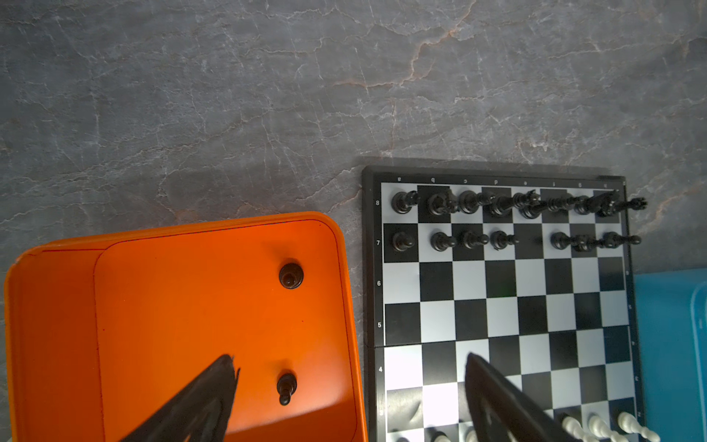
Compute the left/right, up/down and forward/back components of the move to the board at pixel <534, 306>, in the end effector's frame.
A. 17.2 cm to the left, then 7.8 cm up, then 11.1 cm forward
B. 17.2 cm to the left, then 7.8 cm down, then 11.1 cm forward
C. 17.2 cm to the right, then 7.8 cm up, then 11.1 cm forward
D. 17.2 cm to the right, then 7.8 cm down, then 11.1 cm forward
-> D
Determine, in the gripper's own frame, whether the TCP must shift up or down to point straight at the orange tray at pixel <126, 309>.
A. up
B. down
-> B
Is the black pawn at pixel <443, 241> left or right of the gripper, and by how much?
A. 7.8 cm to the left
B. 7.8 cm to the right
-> B
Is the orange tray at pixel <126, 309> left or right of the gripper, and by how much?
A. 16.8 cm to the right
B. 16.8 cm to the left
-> B
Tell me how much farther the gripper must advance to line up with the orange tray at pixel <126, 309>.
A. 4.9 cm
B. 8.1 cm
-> B
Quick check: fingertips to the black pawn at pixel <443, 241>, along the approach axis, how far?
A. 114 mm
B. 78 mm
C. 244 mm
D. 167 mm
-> A
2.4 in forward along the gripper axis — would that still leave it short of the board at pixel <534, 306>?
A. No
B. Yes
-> B
